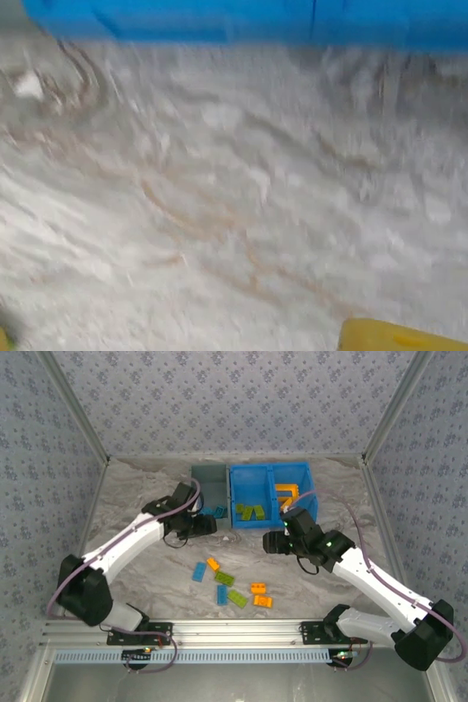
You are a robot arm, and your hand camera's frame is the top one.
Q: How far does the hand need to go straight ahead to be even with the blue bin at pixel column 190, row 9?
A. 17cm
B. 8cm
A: A
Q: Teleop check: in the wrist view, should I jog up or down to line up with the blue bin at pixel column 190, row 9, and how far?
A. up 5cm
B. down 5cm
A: A
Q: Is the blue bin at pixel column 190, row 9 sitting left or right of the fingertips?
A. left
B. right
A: B
